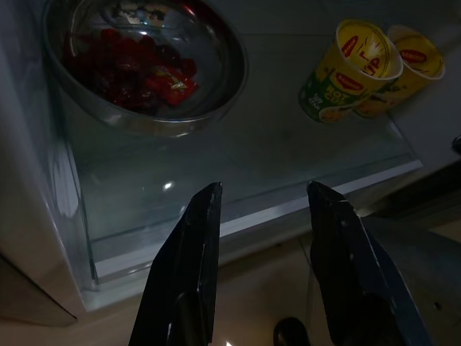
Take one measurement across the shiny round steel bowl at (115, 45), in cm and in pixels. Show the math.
Actual size ~ 17.3 cm
Opposite edges: (43, 26), (244, 81)
Size in the image = sqrt((244 - 43)**2 + (81 - 26)**2) = 208 px
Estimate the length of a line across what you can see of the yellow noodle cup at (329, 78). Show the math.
Actual size ~ 13.1 cm
Opposite edges: (299, 101), (386, 37)
Size in the image = sqrt((386 - 299)**2 + (101 - 37)**2) = 108 px
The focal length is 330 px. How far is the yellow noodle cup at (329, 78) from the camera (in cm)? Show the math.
Depth = focal length * actual size / size in the image = 330 * 13.1 / 108 = 40.0 cm
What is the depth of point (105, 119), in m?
0.265
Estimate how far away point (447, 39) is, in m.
0.429
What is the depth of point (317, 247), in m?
0.094
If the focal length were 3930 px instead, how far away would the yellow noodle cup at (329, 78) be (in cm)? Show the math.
Depth = focal length * actual size / size in the image = 3930 * 13.1 / 108 = 476.7 cm
